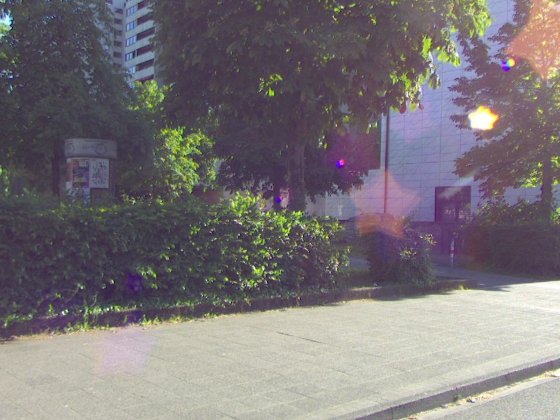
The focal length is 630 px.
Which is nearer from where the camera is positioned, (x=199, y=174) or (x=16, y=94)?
(x=16, y=94)

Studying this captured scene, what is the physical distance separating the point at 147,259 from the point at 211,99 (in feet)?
25.9

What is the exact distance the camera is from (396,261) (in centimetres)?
1305

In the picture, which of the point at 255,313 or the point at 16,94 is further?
the point at 16,94

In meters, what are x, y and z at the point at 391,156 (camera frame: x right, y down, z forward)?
(6.63, -3.11, 39.27)

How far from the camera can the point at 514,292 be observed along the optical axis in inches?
529

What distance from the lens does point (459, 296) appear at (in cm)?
1212

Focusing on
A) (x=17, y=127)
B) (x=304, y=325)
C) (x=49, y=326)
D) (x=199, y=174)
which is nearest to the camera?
(x=49, y=326)

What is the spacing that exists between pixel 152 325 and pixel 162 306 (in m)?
0.58

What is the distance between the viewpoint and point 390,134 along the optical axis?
3931 cm

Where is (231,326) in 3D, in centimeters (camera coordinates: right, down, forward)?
(-63, 144, 797)

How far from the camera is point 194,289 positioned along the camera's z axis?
29.3 ft

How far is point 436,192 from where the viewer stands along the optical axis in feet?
122

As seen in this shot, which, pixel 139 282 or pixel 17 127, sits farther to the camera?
pixel 17 127

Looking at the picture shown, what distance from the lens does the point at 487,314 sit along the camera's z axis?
10037mm

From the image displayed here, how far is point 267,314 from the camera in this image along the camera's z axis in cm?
905

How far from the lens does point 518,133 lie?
2047 cm

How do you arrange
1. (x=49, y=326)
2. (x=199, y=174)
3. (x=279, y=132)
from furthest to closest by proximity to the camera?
(x=199, y=174), (x=279, y=132), (x=49, y=326)

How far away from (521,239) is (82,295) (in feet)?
48.1

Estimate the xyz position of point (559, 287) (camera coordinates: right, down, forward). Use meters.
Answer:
(6.30, 1.71, 15.09)

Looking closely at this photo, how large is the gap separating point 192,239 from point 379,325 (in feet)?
9.35

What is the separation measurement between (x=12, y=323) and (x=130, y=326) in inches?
57.4

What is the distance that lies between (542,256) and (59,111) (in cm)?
1441
